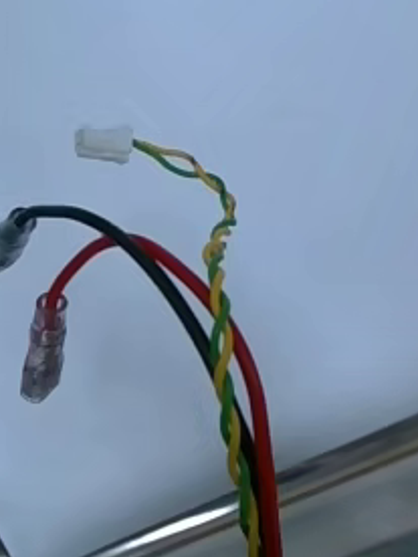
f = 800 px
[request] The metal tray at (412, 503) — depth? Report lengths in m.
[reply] The camera is 0.20 m from the metal tray at (412, 503).
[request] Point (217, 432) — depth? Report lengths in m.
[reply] The camera is 0.22 m from point (217, 432).
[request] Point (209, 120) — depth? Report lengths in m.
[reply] The camera is 0.20 m from point (209, 120).
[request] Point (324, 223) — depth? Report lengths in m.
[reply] The camera is 0.20 m from point (324, 223).
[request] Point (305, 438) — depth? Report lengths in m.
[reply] The camera is 0.22 m from point (305, 438).
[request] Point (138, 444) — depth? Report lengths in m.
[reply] The camera is 0.22 m from point (138, 444).
